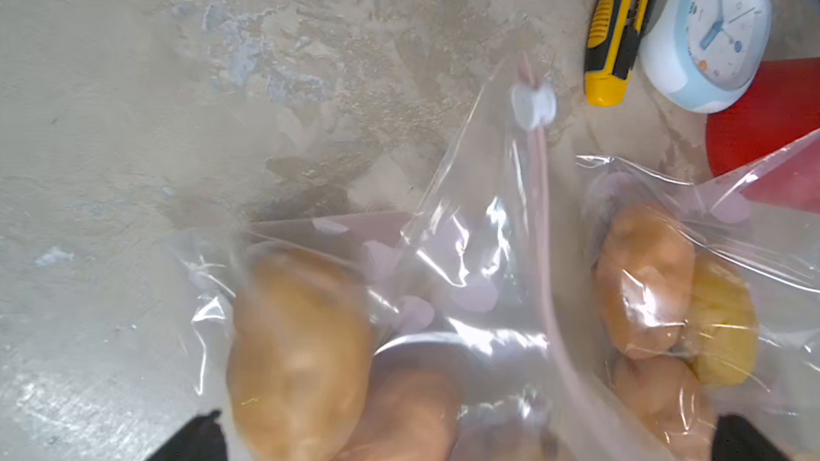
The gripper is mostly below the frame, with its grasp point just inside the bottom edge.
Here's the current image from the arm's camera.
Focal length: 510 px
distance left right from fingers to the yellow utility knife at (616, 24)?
Right: 9.7 cm.
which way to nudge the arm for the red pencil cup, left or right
Right.
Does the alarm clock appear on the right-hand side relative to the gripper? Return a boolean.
True
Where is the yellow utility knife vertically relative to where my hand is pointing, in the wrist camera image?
Up: 1.0 cm.
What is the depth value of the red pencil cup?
34.6 cm.
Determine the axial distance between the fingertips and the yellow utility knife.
27.2 cm.
